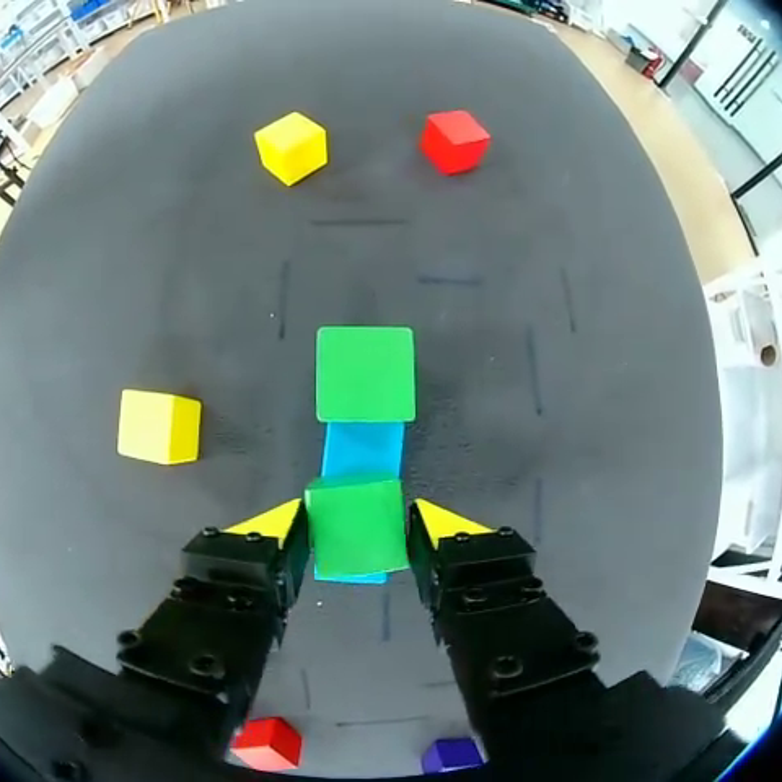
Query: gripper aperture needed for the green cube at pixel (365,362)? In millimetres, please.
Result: About 30 mm.
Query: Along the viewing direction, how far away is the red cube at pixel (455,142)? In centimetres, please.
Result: About 15.9 cm.
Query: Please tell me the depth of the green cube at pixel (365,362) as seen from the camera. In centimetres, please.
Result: About 10.5 cm.
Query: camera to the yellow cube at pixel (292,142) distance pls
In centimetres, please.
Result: About 15.3 cm.
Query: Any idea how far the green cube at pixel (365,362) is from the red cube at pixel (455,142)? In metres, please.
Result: About 0.150 m.
